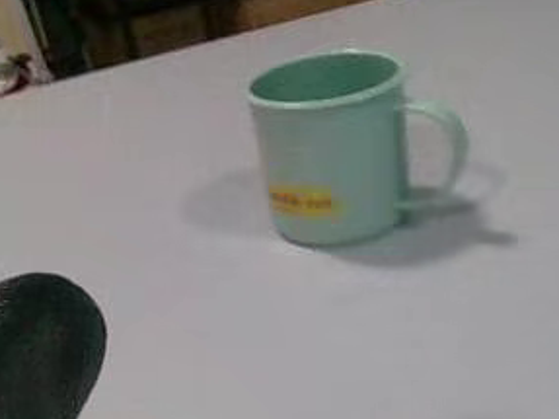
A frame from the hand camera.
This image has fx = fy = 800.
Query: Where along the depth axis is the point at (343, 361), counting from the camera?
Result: Its depth is about 31.4 centimeters.
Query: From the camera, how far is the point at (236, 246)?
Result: Around 40.6 centimeters.
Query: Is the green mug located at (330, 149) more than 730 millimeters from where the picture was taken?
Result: No.
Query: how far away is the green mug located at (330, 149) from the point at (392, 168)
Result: That's roughly 3.7 centimeters.
